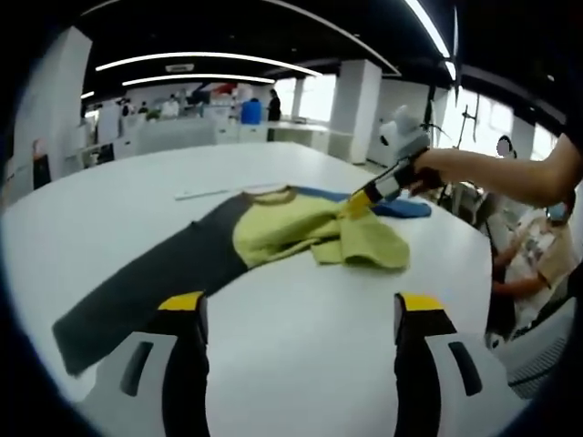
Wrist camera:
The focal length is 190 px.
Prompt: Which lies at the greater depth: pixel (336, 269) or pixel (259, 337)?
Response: pixel (336, 269)

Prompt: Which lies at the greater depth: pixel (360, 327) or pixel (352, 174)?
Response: pixel (352, 174)

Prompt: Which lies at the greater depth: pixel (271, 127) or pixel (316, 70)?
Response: pixel (316, 70)

